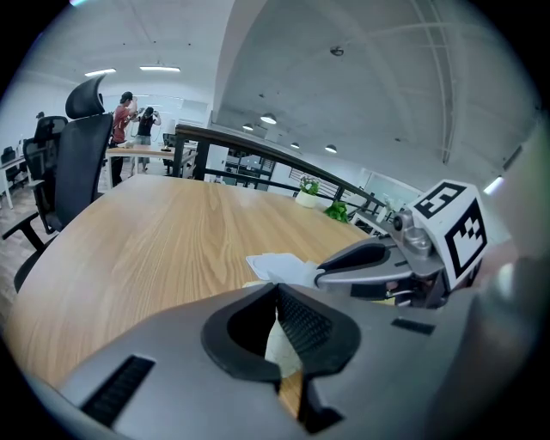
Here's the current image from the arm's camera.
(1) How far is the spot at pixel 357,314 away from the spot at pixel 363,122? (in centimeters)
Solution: The distance is about 547.2 cm.
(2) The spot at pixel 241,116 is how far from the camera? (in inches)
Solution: 186.2 in, roughly.
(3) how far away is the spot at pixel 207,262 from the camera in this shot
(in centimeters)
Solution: I'd estimate 20.7 cm.
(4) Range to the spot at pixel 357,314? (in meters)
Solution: Its depth is about 0.050 m.
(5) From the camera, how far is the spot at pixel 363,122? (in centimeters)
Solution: 323.2 cm or so.
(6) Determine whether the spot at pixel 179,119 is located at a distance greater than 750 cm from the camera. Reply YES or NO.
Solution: NO.
